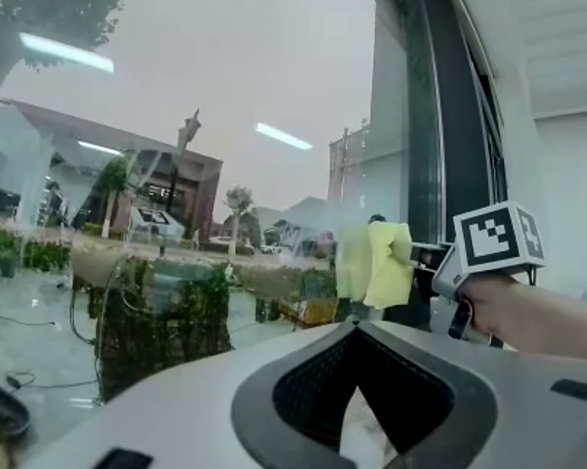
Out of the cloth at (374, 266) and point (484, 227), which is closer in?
Point (484, 227)
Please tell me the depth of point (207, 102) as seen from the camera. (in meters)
0.406 meters
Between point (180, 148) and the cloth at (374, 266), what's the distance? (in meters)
0.399 meters
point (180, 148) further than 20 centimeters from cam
Yep
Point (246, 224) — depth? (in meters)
0.449 meters
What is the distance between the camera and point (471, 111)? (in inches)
16.9 inches
